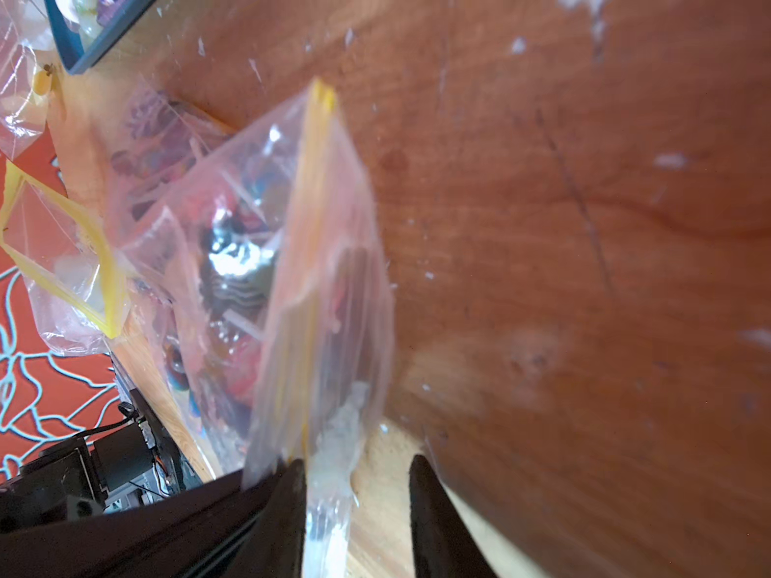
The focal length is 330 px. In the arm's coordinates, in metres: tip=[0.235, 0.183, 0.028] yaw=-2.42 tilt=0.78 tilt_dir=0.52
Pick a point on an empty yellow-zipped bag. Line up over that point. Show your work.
Empty yellow-zipped bag: pixel (62, 254)
Going straight down, the gripper lands at: (400, 440)
Gap right in the image: about -0.340 m
Gap up in the image: about 0.009 m
Image right, in the arm's axes = (cos(yaw), sin(yaw)) = (cos(-2.42), sin(-2.42)) = (-0.751, -0.661)
Image up, in the arm's axes = (-sin(yaw), cos(yaw)) = (0.661, -0.751)
Move = gap right * image right + gap up * image up = -0.340 * (-0.751, -0.661) + 0.009 * (0.661, -0.751) = (0.261, 0.218) m
Goal = tip + move = (0.235, 0.183) + (0.261, 0.218) = (0.496, 0.401) m
Distance to move = sqrt(0.261^2 + 0.218^2) = 0.340 m
Lined up before moving (within 0.02 m)? 0.340 >= 0.02, so no
